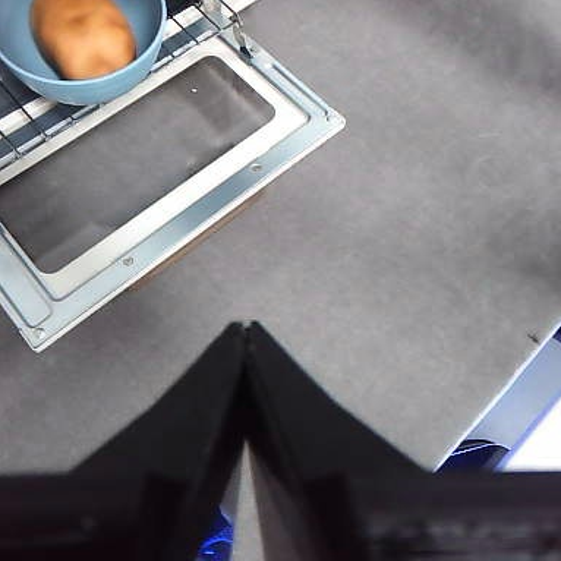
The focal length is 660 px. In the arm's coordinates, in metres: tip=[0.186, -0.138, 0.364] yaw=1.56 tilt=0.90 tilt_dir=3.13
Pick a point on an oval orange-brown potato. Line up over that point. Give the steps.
Oval orange-brown potato: at (81, 24)
Spot straight below the gripper: (245, 541)
Gap right in the picture ≈ -0.109 m
Gap up in the picture ≈ 0.300 m
Picture right, in the arm's axes = (cos(yaw), sin(yaw)) = (cos(1.56), sin(1.56)) = (0.011, 1.000)
Picture up, in the arm's axes = (-sin(yaw), cos(yaw)) = (-1.000, 0.011)
Move = gap right · picture right + gap up · picture up = -0.109 · (0.011, 1.000) + 0.300 · (-1.000, 0.011) = (-0.301, -0.106) m
Goal = tip + move = (0.186, -0.138) + (-0.301, -0.106) = (-0.115, -0.244) m
Length of the move = √((-0.301)² + (-0.106)²) = 0.319 m
Already lined up (within 0.02 m)? 0.319 ≥ 0.02, so no
